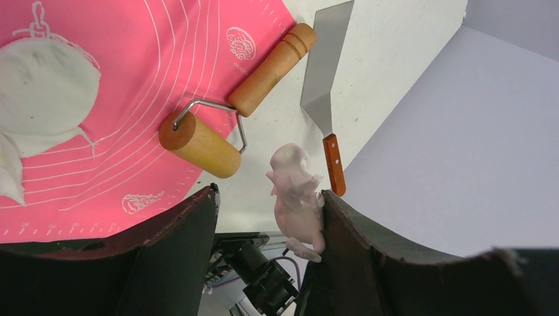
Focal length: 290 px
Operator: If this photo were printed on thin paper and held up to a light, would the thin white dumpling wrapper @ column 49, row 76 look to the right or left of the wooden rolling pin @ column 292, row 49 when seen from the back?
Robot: Right
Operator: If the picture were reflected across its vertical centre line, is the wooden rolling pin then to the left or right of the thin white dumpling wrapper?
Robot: Left
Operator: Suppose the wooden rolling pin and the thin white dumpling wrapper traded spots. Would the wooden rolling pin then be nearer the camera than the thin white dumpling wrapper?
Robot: Yes
